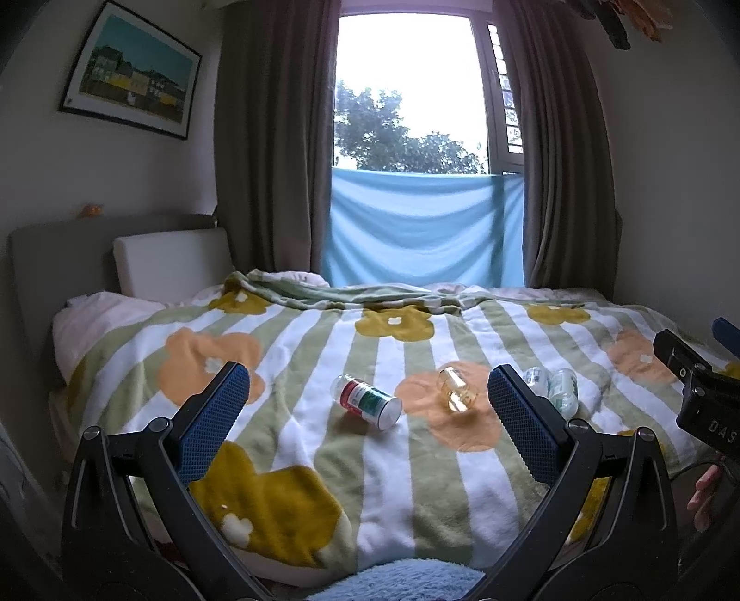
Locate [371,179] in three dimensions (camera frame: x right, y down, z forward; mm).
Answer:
(5, -541, 1382)

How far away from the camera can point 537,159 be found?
3.800ft

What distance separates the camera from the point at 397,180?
54.49 inches

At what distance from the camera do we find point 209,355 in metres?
0.563

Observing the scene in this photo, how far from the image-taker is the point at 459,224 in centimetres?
142.2

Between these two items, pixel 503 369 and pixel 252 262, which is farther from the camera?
pixel 252 262

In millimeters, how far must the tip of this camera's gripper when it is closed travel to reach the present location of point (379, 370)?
527

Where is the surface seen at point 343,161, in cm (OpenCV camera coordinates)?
(-14.3, -65.3, 139.4)

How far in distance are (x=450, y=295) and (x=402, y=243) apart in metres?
0.492

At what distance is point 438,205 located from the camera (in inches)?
55.31

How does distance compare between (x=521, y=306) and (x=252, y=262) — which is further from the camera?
(x=252, y=262)

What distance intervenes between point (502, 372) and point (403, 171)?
1.458m

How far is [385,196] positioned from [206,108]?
109.7cm

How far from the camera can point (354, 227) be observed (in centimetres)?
143.7

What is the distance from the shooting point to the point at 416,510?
26.5 centimetres

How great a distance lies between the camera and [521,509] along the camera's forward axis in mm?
243

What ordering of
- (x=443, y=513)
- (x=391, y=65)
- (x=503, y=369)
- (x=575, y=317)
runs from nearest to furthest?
(x=503, y=369), (x=443, y=513), (x=575, y=317), (x=391, y=65)

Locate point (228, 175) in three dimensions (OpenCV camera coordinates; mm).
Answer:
(-705, -546, 1221)

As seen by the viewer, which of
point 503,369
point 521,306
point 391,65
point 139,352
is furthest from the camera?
point 391,65

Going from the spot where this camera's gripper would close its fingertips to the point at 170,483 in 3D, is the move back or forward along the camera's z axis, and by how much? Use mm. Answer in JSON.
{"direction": "back", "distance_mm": 88}

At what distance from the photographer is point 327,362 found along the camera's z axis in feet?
2.168

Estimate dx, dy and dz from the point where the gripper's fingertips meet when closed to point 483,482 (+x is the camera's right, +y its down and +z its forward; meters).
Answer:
(0.154, 0.234, 0.167)

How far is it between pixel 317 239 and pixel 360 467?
113.2cm

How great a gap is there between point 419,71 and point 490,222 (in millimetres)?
958

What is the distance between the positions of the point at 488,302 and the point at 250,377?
2.615 ft

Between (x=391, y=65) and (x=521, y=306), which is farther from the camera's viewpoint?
(x=391, y=65)

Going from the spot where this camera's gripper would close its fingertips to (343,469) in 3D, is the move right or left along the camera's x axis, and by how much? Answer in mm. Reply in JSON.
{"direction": "left", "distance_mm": 38}
